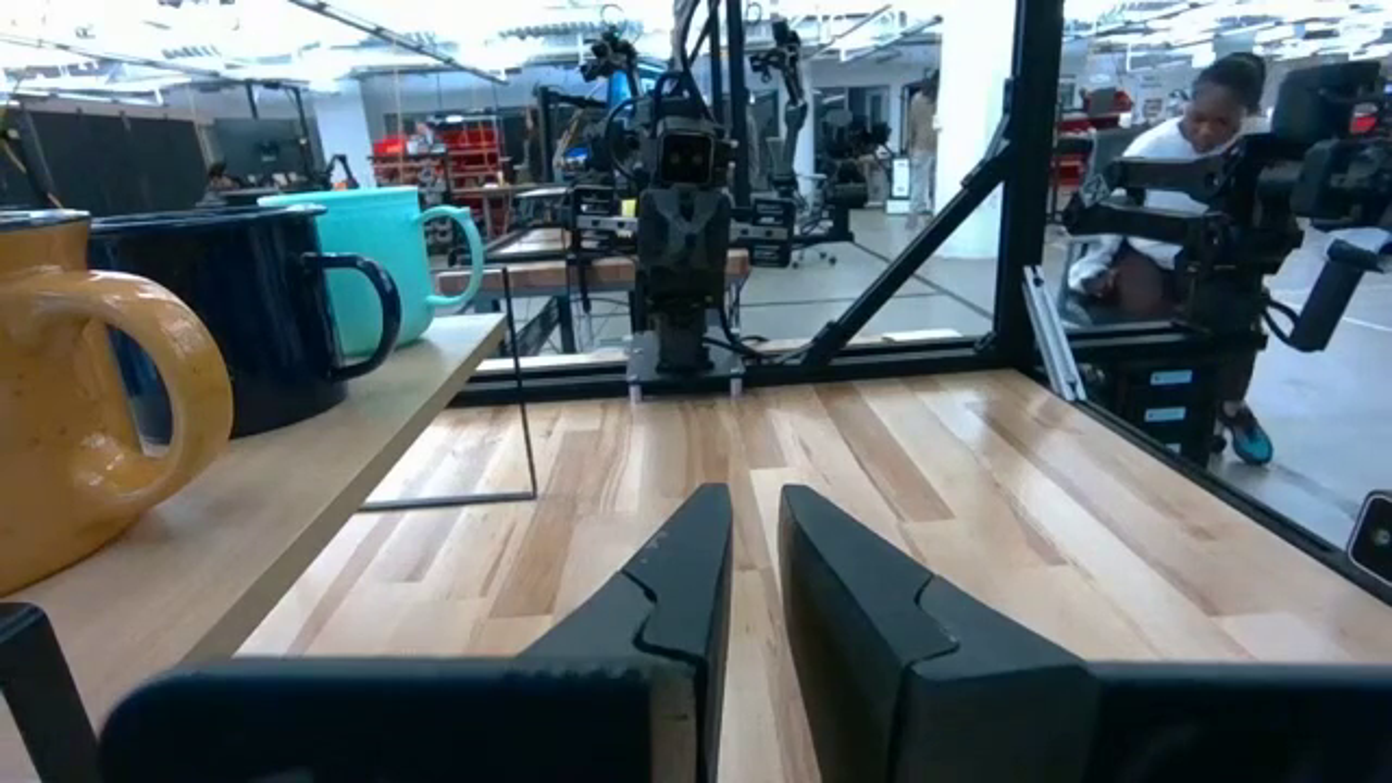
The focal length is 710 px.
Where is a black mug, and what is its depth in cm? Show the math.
Position in the image: (233, 257)
Edges: (189, 211), (344, 394)
Size in pixels = √((344 - 189)² + (394 - 211)²) = 240 px
Actual size ≈ 9.9 cm
Depth = focal length × actual size / size in pixels = 710 × 9.9 / 240 = 29.3 cm
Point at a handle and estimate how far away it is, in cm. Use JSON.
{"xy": [331, 259], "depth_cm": 31.4}
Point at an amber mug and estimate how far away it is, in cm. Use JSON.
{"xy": [83, 479], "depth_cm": 20.0}
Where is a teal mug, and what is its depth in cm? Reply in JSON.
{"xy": [375, 218], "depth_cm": 39.7}
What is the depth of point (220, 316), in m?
0.281
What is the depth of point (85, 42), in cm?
404.7
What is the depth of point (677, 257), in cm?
70.3
